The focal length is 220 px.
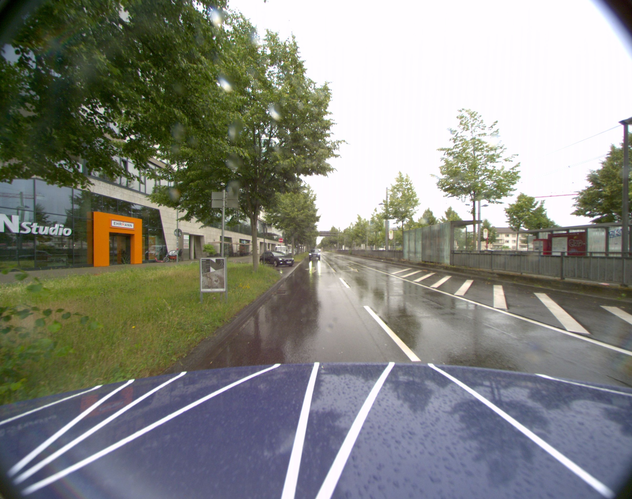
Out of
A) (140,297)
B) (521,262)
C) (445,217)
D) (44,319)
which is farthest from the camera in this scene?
(445,217)

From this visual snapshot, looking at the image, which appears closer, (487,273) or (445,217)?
(487,273)

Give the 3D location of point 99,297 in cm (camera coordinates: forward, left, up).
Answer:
(595, 584, -122)

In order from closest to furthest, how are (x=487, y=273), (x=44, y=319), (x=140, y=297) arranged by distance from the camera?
(x=44, y=319) → (x=140, y=297) → (x=487, y=273)

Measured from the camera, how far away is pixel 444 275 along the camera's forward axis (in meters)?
12.6

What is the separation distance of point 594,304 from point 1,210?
24.6 meters

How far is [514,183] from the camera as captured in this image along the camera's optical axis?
1066cm

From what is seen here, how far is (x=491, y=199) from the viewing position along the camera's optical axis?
11282mm

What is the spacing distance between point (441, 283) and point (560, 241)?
16690 millimetres

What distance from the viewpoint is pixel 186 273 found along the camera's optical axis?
11967 mm

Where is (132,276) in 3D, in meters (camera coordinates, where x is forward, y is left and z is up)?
(9.34, 7.78, -1.05)

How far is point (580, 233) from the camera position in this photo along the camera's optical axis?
1695cm

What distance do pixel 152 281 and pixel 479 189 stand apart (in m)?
15.2

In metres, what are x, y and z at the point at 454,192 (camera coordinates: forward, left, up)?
(11.11, -6.89, 2.96)

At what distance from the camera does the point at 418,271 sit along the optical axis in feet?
50.6

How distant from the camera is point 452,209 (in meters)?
51.2

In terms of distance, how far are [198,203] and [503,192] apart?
14227 mm

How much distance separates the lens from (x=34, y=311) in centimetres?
189

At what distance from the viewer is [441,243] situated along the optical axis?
47.2 feet

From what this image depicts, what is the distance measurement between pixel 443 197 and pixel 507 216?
1435 centimetres

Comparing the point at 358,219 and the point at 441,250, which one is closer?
the point at 441,250

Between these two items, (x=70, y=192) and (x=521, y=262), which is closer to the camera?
(x=70, y=192)

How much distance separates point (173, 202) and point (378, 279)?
35.3 ft
